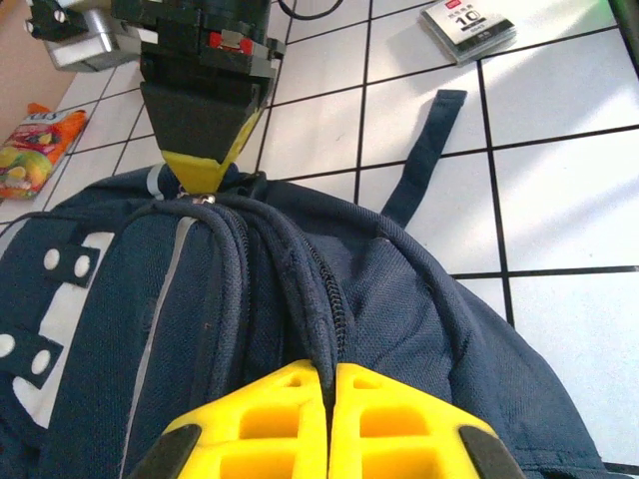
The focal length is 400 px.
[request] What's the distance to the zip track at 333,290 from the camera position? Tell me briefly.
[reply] The z-distance from the camera to the zip track at 333,290 is 10.7cm.
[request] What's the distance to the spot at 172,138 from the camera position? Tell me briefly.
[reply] The z-distance from the camera to the spot at 172,138 is 21.5cm.
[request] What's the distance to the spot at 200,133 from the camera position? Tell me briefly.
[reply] The z-distance from the camera to the spot at 200,133 is 21.3cm.
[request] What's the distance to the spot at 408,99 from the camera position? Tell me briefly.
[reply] The z-distance from the camera to the spot at 408,99 is 34.2cm.
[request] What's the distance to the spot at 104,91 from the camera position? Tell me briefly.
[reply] The z-distance from the camera to the spot at 104,91 is 57.3cm.
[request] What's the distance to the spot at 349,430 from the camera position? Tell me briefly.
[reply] The z-distance from the camera to the spot at 349,430 is 6.3cm.
